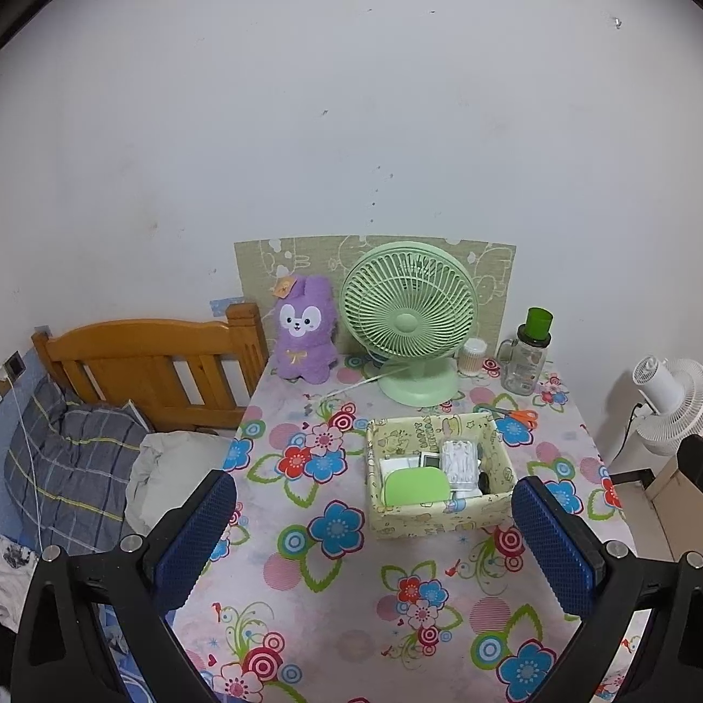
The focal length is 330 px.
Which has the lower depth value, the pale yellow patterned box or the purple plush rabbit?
pale yellow patterned box
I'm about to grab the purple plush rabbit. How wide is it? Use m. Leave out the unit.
0.112
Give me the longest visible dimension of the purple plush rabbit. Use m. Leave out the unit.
0.217
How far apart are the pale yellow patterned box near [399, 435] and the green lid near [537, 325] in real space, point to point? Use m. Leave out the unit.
0.340
